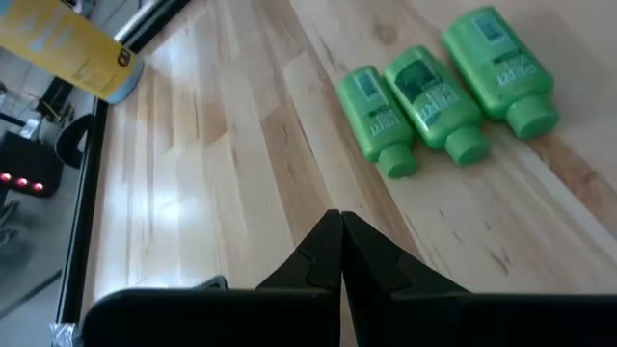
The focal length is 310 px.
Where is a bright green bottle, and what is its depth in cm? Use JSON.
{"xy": [380, 125], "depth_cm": 21.9}
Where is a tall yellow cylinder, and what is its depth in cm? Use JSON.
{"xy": [48, 35], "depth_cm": 46.6}
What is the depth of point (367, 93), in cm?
23.7
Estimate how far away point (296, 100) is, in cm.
31.5
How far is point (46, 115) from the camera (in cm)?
363.5
